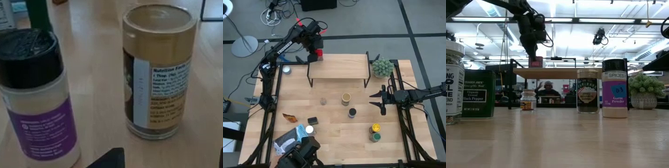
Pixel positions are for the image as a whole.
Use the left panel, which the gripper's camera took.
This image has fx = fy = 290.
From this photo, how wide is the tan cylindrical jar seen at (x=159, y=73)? around 5.5 centimetres
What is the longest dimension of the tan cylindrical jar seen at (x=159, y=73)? around 12.2 centimetres
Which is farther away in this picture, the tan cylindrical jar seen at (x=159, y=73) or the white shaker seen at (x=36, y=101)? the tan cylindrical jar
